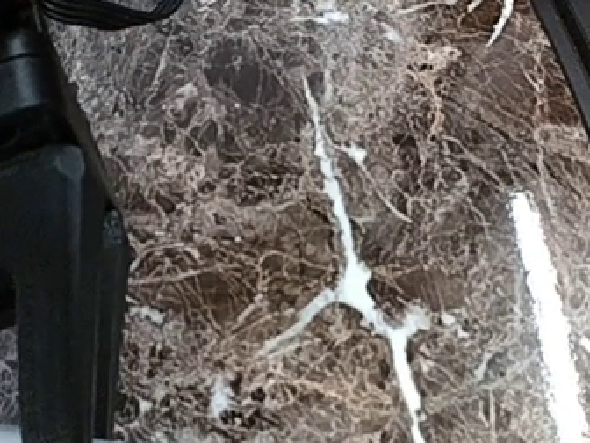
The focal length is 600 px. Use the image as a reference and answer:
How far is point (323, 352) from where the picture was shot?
0.731 ft

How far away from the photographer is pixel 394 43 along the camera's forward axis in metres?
0.272

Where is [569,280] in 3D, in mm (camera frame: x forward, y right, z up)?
(218, 107, -22)

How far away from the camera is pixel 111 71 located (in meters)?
0.293

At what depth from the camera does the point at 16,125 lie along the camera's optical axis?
7.6 centimetres

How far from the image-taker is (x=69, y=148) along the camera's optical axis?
0.084 meters

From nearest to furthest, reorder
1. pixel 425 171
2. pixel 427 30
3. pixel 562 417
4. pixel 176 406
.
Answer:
1. pixel 562 417
2. pixel 176 406
3. pixel 425 171
4. pixel 427 30

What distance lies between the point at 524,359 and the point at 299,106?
0.469ft

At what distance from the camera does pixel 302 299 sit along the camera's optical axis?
232 millimetres

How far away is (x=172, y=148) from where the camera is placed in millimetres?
268

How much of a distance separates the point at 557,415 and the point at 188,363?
0.142 m

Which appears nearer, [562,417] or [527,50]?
[562,417]

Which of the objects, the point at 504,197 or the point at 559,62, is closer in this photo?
the point at 504,197

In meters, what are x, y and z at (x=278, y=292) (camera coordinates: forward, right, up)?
(0.235, -0.006, -0.028)

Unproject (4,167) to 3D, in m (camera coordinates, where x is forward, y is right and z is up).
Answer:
(0.080, -0.042, 0.008)

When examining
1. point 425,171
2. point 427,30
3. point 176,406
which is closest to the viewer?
point 176,406

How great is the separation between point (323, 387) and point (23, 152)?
162 mm

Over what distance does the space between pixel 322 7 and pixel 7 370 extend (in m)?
0.226

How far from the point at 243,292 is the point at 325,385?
5.0cm

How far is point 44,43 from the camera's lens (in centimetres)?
8.0

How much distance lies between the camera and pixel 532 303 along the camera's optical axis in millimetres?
217

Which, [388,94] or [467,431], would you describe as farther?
[388,94]
